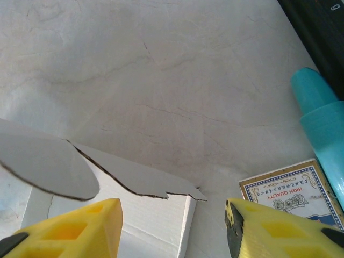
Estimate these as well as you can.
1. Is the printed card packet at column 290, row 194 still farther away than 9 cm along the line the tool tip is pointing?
No.
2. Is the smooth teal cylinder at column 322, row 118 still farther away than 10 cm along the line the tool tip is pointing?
No.
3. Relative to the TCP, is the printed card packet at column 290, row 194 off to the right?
Yes.
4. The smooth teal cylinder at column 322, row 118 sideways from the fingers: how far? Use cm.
Right by 10.6 cm.
